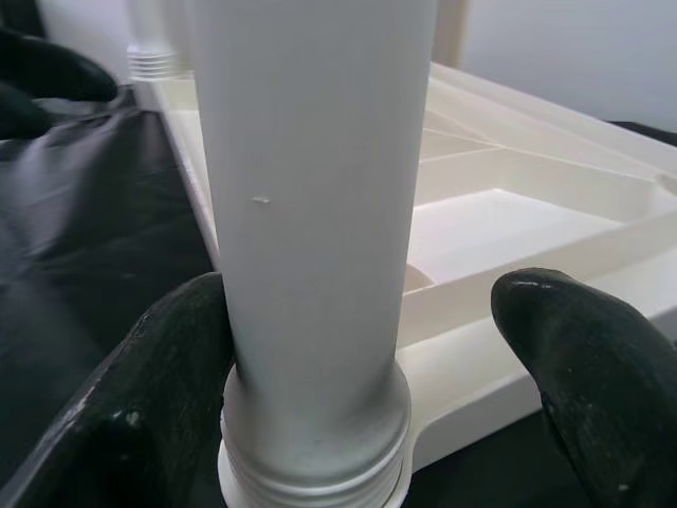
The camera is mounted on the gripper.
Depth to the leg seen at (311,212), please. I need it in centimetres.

6.5 cm

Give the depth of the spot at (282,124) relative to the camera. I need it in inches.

2.4 in

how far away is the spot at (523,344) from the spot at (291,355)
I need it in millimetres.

46 mm

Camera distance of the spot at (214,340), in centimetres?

7.4 cm

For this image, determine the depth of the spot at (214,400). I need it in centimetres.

7.3 cm

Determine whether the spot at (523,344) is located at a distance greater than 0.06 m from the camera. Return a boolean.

True

